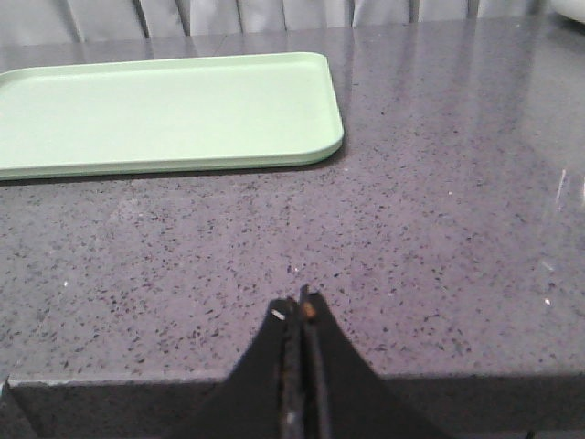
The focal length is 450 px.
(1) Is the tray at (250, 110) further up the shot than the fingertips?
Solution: yes
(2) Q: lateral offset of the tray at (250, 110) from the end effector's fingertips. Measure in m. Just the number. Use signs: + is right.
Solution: -0.040
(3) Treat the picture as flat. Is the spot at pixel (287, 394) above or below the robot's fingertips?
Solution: below
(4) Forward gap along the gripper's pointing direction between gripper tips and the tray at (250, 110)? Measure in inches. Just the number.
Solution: 12.4
